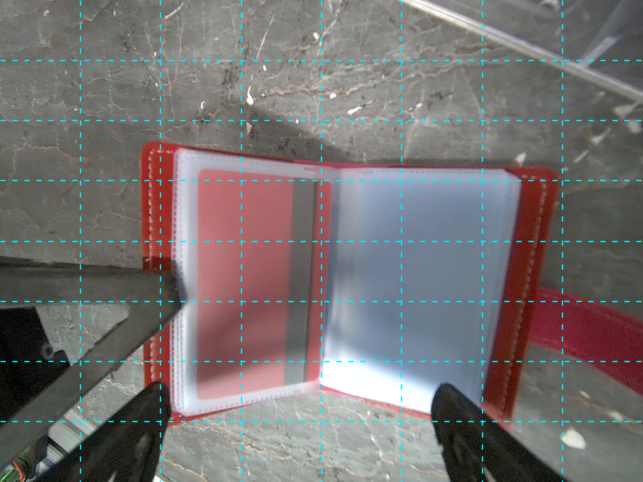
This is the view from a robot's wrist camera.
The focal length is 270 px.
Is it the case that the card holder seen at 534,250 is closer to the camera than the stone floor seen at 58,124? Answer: Yep.
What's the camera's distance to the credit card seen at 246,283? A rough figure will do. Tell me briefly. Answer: Approximately 10 centimeters.
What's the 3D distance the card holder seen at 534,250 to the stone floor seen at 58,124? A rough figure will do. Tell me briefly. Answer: Just about 27 centimeters.
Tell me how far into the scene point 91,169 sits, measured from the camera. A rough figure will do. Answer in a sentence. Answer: Point 91,169 sits about 17 centimeters away.
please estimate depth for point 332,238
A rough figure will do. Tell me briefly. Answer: 12 centimeters, roughly.
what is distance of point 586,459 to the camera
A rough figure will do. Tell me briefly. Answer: Estimated at 12 centimeters.
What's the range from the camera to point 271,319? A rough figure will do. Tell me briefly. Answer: Around 11 centimeters.
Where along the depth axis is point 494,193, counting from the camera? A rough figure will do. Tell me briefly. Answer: Approximately 10 centimeters.
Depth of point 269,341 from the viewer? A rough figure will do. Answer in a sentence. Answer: Point 269,341 sits about 11 centimeters away.
